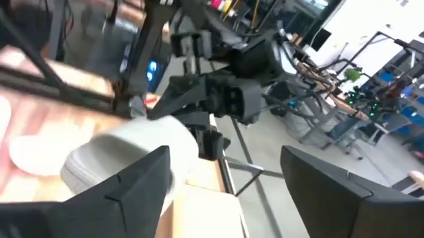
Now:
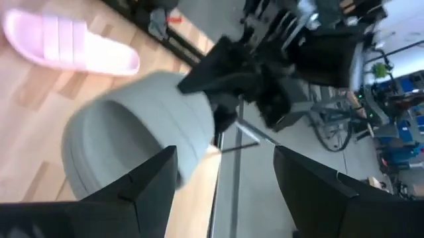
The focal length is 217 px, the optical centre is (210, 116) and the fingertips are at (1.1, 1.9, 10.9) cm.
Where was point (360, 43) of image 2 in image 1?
[273, 41]
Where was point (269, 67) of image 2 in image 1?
[213, 78]
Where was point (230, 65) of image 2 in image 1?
[183, 91]
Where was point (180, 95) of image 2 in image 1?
[152, 121]
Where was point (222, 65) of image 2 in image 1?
[177, 93]
